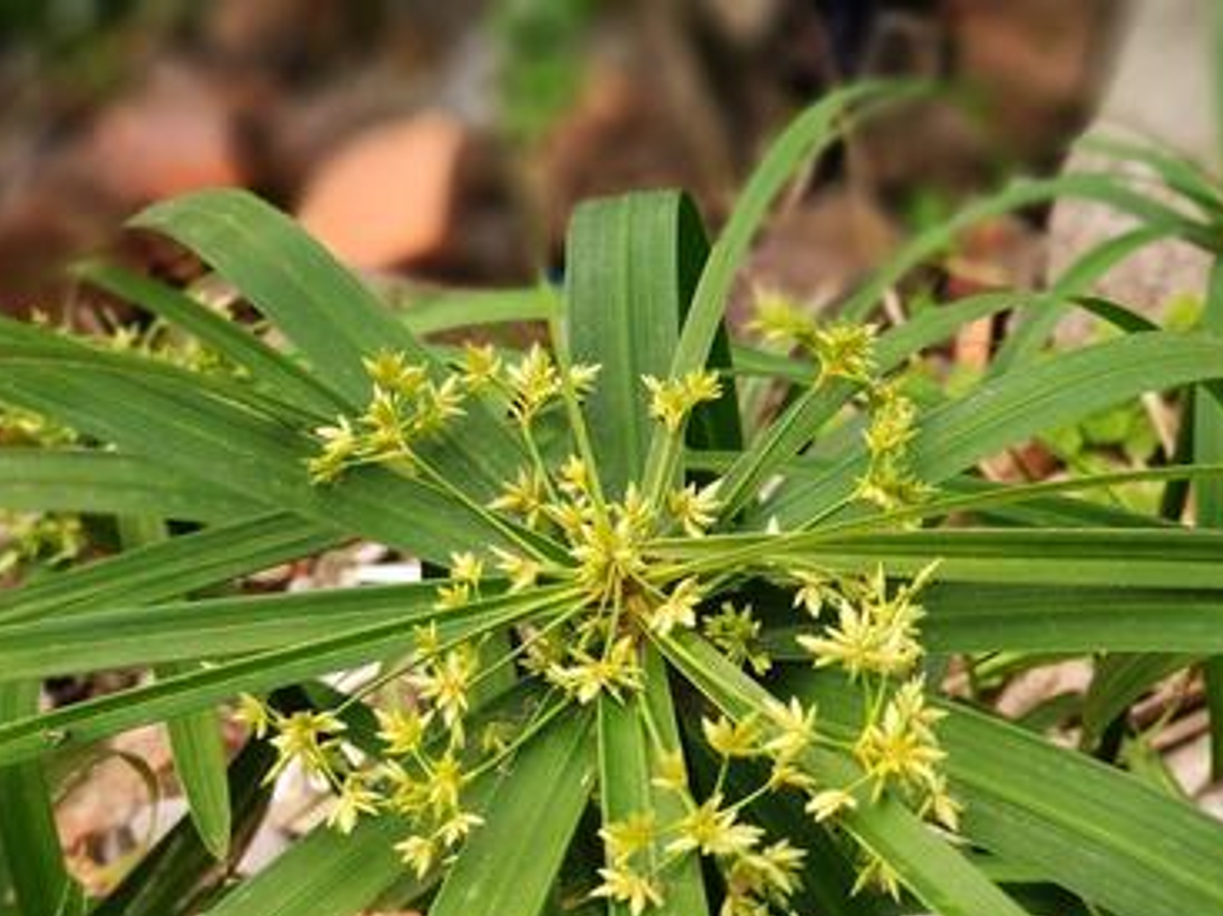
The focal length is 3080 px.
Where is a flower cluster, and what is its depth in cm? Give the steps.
Location: (609, 636)
Endpoints: (315, 476), (937, 750)
Size in the image = sqrt((937 - 315)**2 + (750 - 476)**2) = 680 px
True size ~ 9.4 cm
Depth = focal length * true size / size in the image = 3080 * 9.4 / 680 = 42.6 cm
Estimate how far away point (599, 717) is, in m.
0.424
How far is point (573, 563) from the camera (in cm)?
43.4
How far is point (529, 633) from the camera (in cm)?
44.0
